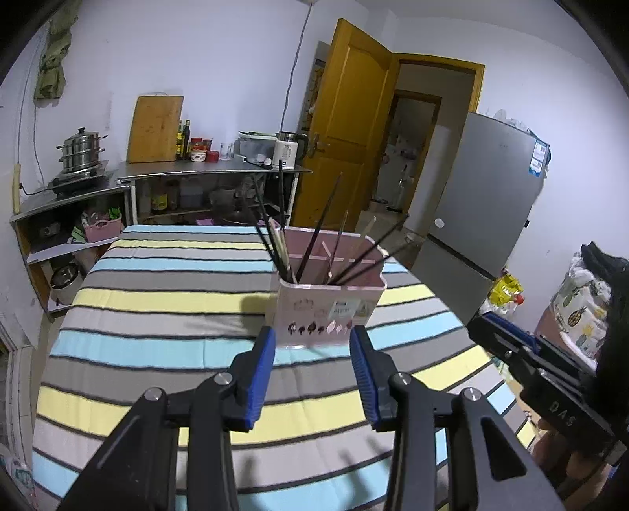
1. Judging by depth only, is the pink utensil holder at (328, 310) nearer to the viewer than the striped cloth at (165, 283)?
Yep.
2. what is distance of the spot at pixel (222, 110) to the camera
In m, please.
1.302
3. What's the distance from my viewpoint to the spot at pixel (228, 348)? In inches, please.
11.9
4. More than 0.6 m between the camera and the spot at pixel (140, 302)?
Nope.
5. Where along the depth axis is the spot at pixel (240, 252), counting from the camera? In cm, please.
51.3
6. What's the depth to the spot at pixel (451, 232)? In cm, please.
114.0
